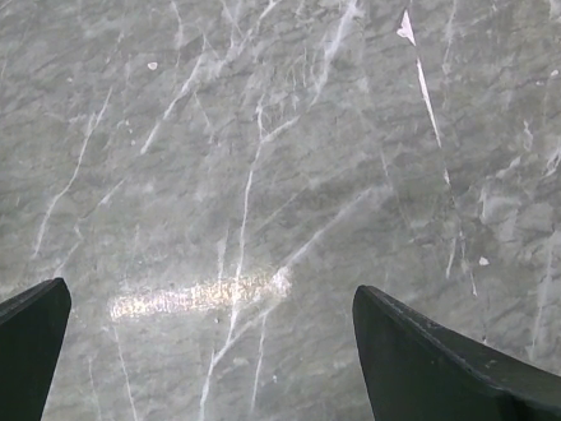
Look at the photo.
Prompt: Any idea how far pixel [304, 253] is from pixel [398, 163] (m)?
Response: 0.083 m.

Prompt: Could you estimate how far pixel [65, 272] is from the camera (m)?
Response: 0.325 m.

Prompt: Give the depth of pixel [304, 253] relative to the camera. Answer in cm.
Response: 31.8 cm.

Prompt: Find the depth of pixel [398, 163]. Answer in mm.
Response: 328 mm.

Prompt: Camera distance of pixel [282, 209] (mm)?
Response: 326 mm.

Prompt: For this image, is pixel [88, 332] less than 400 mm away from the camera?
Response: Yep.

